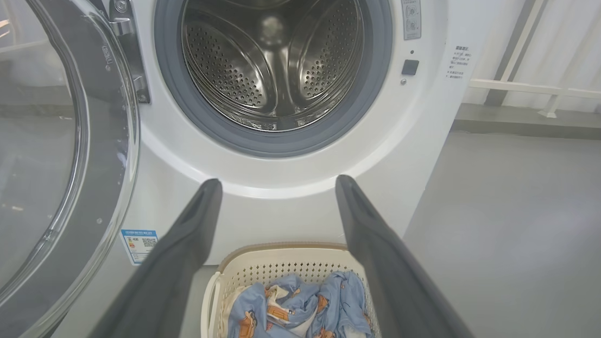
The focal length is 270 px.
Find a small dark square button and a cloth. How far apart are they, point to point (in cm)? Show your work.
Small dark square button: at (410, 67), depth ≈ 39.5 cm
Cloth: at (294, 308), depth ≈ 44.3 cm
Gap in the image plane ≈ 42.4 cm
Depth gap = 44.3 - 39.5 = 4.8 cm
Straight-line distance = √(gap in the image plane² + depth gap²) = √(42.4² + 4.8²) = 42.7 cm
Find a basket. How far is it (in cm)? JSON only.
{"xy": [258, 263], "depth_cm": 50.3}
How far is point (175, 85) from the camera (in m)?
0.386
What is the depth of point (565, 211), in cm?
85.3
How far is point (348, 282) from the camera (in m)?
0.491
